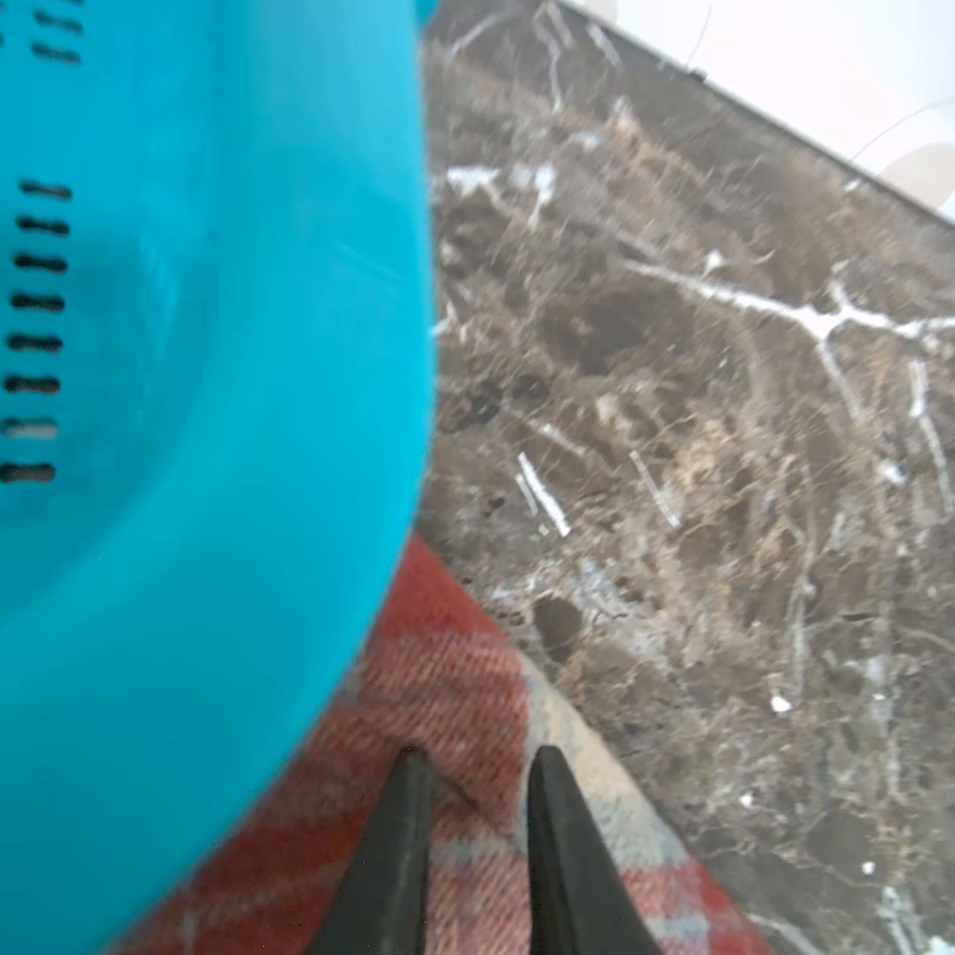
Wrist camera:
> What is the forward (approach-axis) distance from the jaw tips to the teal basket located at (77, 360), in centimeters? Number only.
5.5
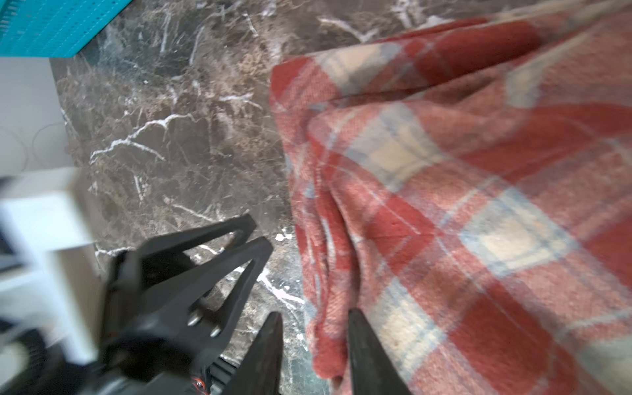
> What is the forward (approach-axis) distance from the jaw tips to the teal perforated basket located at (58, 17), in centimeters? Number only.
26.0
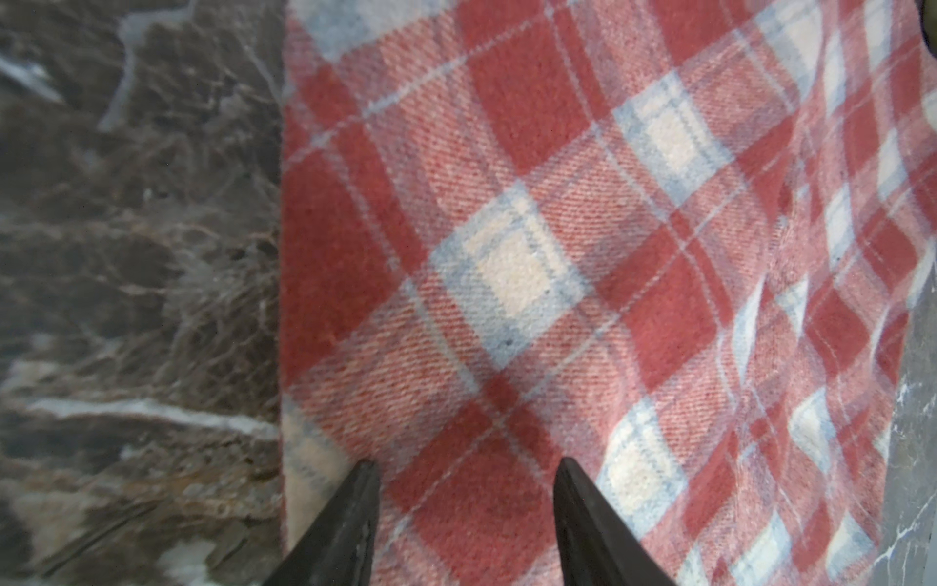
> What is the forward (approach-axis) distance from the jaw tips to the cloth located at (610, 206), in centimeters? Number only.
5.3
